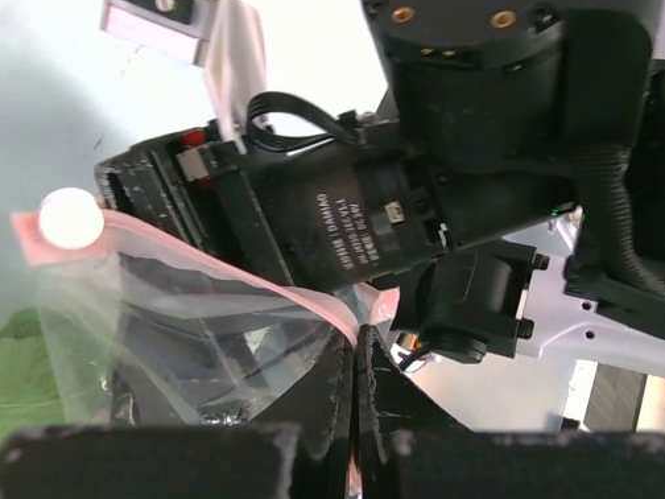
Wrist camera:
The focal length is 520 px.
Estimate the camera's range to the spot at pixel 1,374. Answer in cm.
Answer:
26 cm from the camera.
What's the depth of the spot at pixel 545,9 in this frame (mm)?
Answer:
Close to 94 mm.
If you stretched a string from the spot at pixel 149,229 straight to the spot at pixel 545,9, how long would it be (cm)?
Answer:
Looks like 12 cm.
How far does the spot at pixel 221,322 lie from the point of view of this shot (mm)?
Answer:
About 168 mm from the camera.
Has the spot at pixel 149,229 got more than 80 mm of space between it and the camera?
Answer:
yes
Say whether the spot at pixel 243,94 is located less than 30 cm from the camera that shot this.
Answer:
yes
